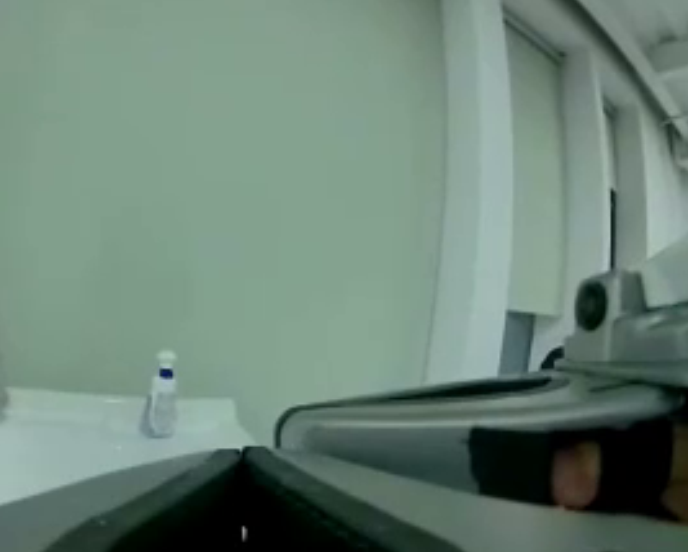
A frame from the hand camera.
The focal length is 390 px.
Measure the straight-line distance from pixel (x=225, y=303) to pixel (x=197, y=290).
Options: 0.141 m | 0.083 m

0.083 m

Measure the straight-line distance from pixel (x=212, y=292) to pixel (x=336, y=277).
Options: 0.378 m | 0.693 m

0.378 m

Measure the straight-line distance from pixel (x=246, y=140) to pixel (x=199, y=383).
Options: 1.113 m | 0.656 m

0.656 m

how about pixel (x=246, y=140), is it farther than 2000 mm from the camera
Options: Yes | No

No

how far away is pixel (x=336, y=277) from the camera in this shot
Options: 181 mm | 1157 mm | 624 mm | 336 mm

1157 mm

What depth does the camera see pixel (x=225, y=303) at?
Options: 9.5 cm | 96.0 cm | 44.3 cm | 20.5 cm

96.0 cm

